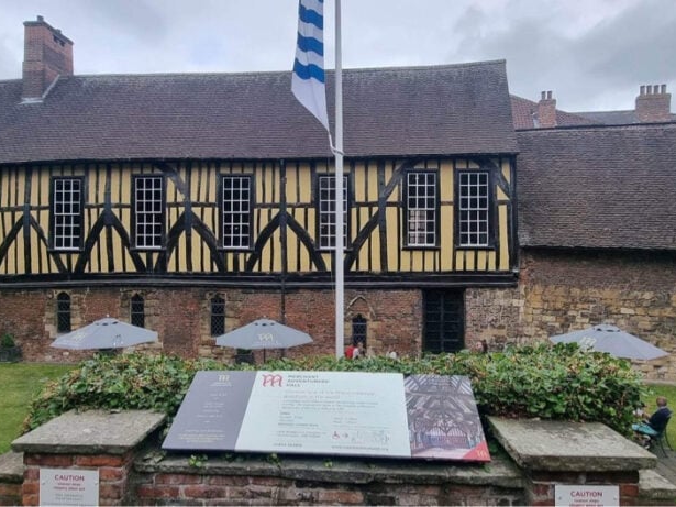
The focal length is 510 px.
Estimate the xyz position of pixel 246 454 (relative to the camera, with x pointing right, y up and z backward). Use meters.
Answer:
(-0.75, -1.66, -4.21)

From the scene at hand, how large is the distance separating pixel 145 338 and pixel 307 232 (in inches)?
224

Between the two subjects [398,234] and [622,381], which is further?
[398,234]

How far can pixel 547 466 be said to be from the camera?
366 cm

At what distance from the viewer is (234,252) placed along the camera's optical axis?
1546 centimetres

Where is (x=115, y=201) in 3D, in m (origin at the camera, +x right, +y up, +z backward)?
(-6.81, 1.58, -15.63)

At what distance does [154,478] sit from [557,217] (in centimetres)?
1419

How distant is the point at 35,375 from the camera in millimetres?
14003

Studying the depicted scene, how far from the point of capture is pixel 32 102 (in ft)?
59.9

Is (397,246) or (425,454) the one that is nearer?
(425,454)

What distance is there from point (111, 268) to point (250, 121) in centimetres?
638

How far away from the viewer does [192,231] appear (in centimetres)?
1555

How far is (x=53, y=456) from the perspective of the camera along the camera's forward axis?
3972mm

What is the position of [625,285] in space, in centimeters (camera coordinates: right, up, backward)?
(821, -91, -1450)

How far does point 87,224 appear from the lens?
1572 cm

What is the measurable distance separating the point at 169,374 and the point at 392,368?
2.19m

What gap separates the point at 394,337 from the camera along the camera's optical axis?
15.0 meters

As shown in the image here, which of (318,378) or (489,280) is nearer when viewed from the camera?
(318,378)

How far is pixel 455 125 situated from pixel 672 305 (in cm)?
804

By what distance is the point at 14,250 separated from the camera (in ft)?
52.6

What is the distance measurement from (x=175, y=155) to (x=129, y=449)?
12.7m
